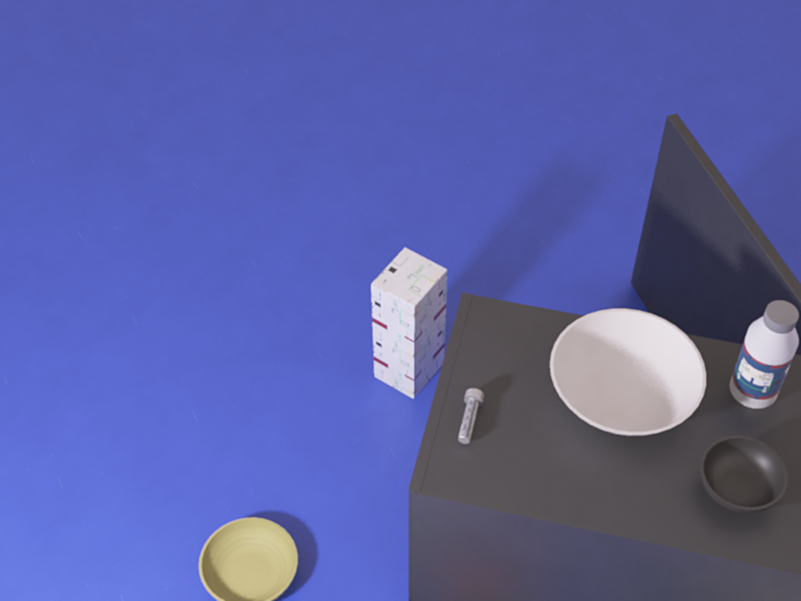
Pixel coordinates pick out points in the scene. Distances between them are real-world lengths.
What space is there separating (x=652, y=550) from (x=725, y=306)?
0.44 m

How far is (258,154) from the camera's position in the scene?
76.19 inches

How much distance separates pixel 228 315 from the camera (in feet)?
5.70

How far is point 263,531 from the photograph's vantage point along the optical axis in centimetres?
150.6

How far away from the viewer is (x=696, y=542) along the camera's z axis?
1155 mm

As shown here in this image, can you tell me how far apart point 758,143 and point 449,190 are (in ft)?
1.63

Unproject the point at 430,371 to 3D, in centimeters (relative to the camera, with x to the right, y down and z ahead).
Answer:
(3.9, 9.5, 165.2)

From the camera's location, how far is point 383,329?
1573mm

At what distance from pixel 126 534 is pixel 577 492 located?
0.61m

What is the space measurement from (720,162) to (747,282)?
1.737 ft

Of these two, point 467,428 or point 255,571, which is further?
point 255,571

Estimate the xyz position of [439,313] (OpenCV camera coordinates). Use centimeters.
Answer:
(4.9, 1.6, 157.9)

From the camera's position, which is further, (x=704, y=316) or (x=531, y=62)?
(x=531, y=62)

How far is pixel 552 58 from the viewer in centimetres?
207.6

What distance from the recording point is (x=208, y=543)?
148.0 cm

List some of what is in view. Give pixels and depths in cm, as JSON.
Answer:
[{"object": "bowl", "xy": [248, 561], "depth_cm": 149.5}, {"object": "box", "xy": [409, 321], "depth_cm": 152.3}]

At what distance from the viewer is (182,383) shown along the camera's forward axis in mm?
1664

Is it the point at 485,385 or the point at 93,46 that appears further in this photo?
the point at 93,46
